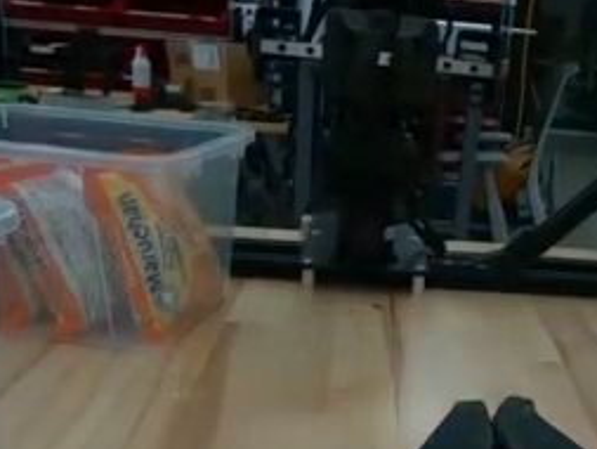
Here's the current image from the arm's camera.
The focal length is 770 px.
Prompt: Can you tell me whether point (105, 86) or point (374, 69) is closer to the camera?
Response: Point (374, 69).

Prompt: Which has the larger distance to the camera, point (468, 126) or point (123, 60)?
Response: Point (123, 60).

Prompt: If you stretched a string from point (536, 168) straight to point (468, 126), how long would it be? Use metres.
Response: 0.39 meters.

Prompt: Distance between point (201, 433) and point (105, 86) please
Use metres.
Response: 3.31 meters.

Prompt: So which is further, point (536, 168) or point (352, 135)?
Response: Point (536, 168).

